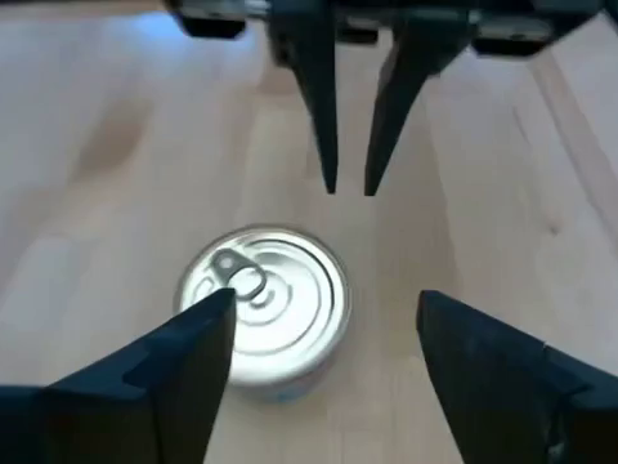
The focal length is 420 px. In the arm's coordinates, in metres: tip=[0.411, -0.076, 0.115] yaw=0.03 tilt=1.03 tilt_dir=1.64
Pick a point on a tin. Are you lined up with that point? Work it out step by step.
Tin: pixel (269, 262)
Going straight down, the gripper lands at: (329, 431)
Gap right in the image: about -0.027 m
Gap up in the image: about 0.073 m
Image right, in the arm's axes = (cos(yaw), sin(yaw)) = (cos(0.03), sin(0.03)) = (1.000, 0.030)
Image up, in the arm's axes = (-sin(yaw), cos(yaw)) = (-0.030, 1.000)
Move = gap right * image right + gap up * image up = -0.027 * (1.000, 0.030) + 0.073 * (-0.030, 1.000) = (-0.029, 0.072) m
Goal = tip + move = (0.411, -0.076) + (-0.029, 0.072) = (0.382, -0.004) m
Length of the move = sqrt((-0.029)^2 + 0.072^2) = 0.078 m
Lined up (within 0.02 m)? 0.078 >= 0.02, so no
